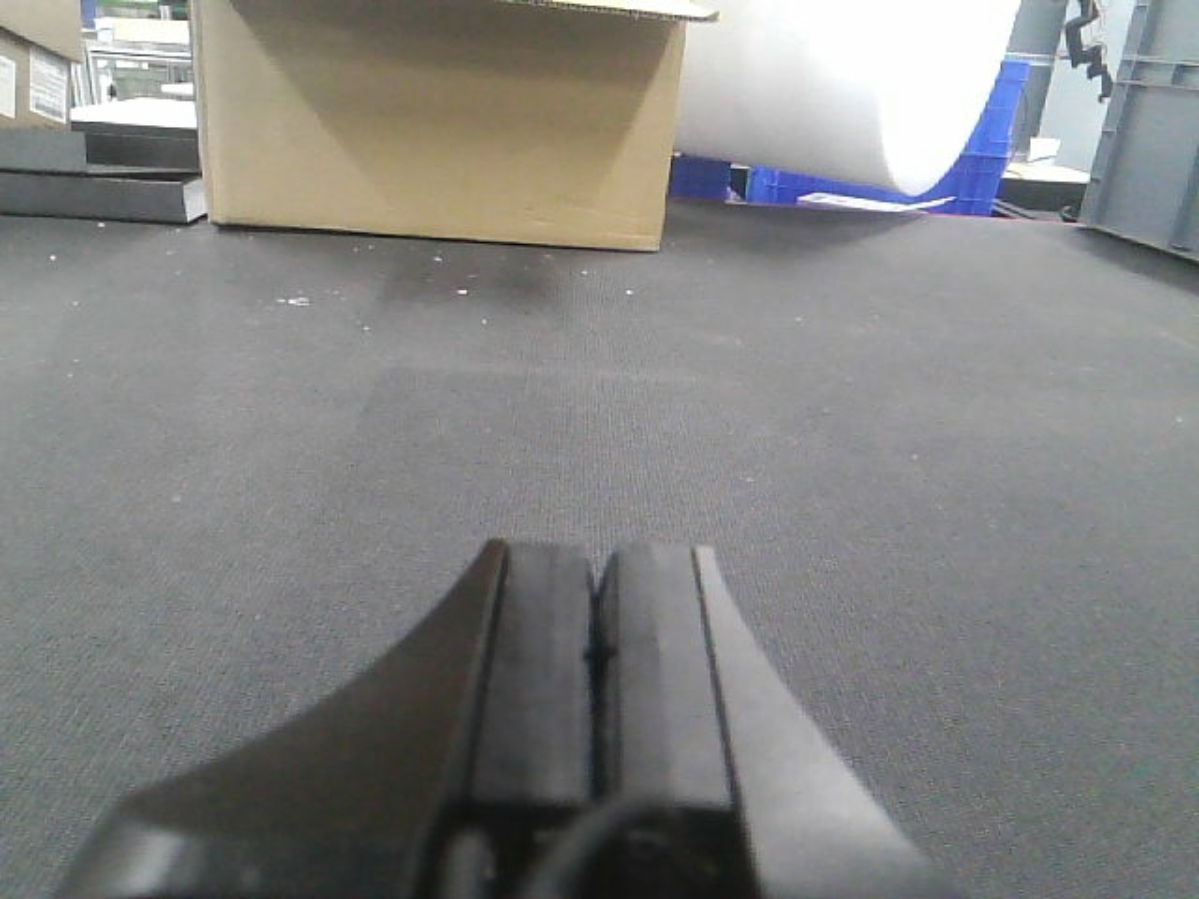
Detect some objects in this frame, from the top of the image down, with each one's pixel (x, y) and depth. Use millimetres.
1. white plastic roll: [888, 94]; 992 mm
2. brown cardboard box: [546, 122]; 887 mm
3. blue plastic crate: [690, 176]; 1283 mm
4. blue plastic crate: [973, 184]; 1522 mm

